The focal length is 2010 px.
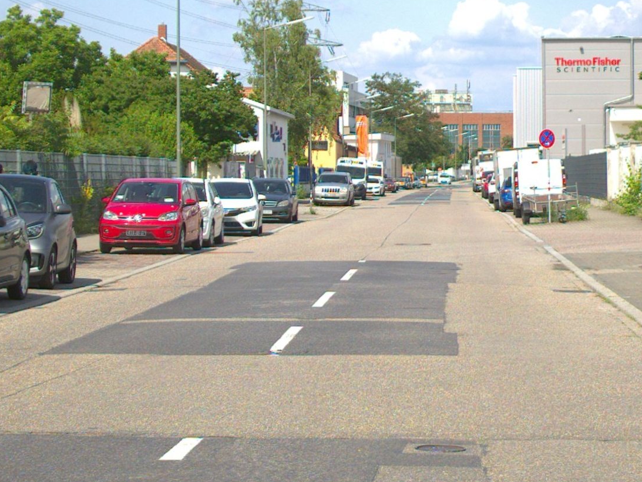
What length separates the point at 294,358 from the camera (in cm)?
1611

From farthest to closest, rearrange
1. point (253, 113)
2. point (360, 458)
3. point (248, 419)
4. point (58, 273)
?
point (253, 113) → point (58, 273) → point (248, 419) → point (360, 458)

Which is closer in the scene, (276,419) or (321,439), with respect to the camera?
(321,439)

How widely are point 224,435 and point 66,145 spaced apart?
34.7 m

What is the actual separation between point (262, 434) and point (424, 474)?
1.80 metres

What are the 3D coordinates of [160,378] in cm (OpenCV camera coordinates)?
(-116, 99, 1461)

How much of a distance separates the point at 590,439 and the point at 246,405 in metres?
2.55

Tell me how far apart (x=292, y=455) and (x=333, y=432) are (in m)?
0.94

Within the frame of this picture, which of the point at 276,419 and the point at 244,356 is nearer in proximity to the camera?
the point at 276,419

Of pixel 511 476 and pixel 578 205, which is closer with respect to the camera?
pixel 511 476

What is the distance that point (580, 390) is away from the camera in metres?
13.9

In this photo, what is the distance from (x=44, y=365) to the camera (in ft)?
51.8

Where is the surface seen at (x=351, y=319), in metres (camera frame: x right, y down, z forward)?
(0.31, 0.78, 20.33)

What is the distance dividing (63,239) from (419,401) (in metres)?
15.0

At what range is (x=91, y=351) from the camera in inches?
670

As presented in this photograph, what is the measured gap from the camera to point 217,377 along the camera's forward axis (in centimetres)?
1461

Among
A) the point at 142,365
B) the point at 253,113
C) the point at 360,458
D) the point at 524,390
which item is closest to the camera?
the point at 360,458

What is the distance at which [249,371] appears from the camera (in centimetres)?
1511

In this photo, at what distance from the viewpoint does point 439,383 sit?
14.3 meters

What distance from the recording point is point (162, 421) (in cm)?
1222

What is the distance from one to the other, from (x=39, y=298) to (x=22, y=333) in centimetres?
559

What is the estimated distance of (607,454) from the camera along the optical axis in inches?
429

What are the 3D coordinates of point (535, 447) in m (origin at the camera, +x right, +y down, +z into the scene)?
(1.19, 1.13, 11.12)
